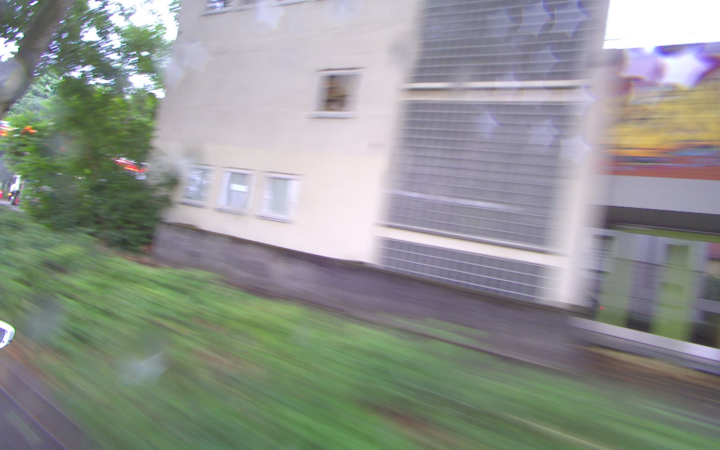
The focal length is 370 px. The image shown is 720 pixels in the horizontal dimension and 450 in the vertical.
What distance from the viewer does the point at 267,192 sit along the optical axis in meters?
10.3

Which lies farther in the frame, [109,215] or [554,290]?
[109,215]

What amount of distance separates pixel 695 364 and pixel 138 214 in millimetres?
12867

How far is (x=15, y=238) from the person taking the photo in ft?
18.2

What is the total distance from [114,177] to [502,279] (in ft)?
37.4

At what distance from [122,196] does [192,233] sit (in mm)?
3126

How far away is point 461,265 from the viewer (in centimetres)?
791

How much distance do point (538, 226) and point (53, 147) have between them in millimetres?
16690

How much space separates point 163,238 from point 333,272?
5.67 metres

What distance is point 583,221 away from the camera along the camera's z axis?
6.95 meters

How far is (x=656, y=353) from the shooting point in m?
6.79

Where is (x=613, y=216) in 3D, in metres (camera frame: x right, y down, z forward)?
(5.41, -0.39, 7.95)

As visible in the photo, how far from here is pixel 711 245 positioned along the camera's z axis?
29.9ft

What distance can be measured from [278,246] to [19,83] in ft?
20.4

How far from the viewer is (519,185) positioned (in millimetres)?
7597

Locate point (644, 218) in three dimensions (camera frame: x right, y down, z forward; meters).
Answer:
(5.86, -0.33, 7.68)

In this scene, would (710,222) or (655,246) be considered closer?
(710,222)

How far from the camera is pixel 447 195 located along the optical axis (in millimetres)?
8260

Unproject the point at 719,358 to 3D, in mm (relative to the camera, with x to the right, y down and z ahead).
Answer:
(6936, 2303, 7179)

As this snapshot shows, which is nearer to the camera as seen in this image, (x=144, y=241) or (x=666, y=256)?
(x=144, y=241)

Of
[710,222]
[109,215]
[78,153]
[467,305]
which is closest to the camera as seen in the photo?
[467,305]

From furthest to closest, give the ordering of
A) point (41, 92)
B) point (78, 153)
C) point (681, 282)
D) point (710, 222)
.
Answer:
point (41, 92)
point (78, 153)
point (681, 282)
point (710, 222)

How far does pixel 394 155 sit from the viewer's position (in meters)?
8.75
